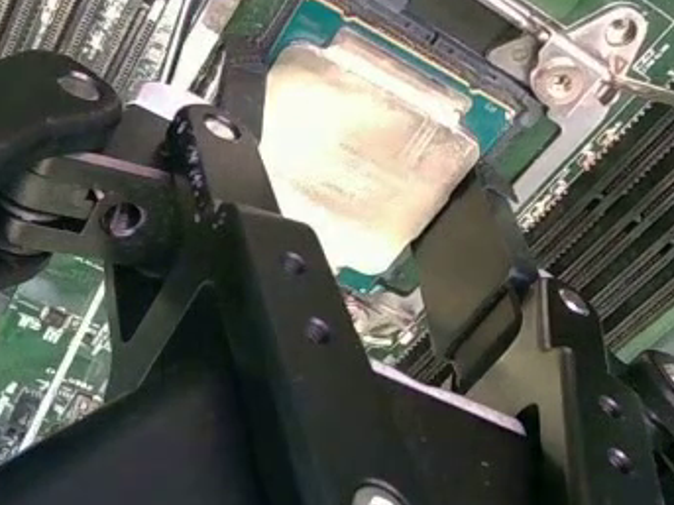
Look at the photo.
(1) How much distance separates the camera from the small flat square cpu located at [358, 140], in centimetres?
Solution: 14.2cm
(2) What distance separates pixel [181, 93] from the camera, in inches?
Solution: 4.8in
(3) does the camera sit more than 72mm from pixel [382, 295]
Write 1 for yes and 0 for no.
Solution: 1
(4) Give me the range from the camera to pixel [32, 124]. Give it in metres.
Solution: 0.090m
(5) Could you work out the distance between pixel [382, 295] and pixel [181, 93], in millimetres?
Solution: 73mm
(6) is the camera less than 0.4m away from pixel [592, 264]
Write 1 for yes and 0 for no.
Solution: 1
